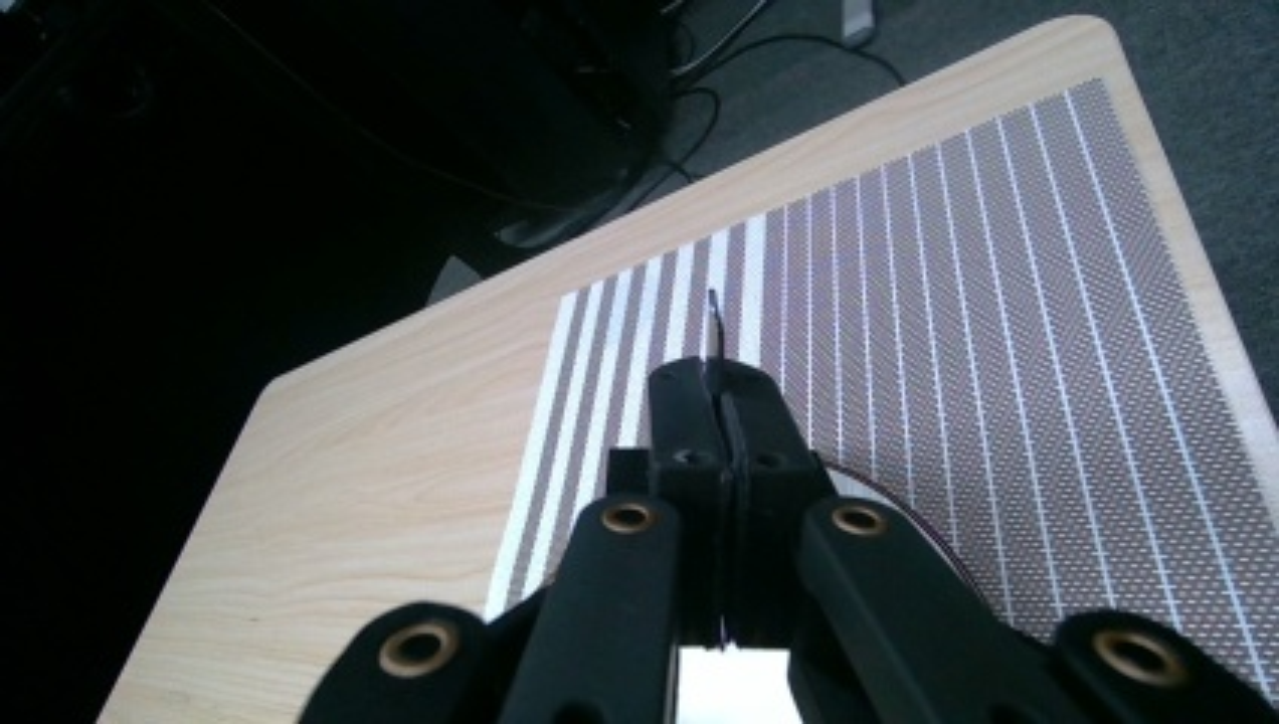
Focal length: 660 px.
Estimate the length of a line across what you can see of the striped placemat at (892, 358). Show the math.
Physical size ≈ 32.1 cm
Endpoints: (556, 322), (1218, 394)
Size in the image = √((1218 - 556)² + (394 - 322)²) = 666 px
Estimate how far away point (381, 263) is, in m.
1.61
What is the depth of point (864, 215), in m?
0.30
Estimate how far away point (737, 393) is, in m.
0.10
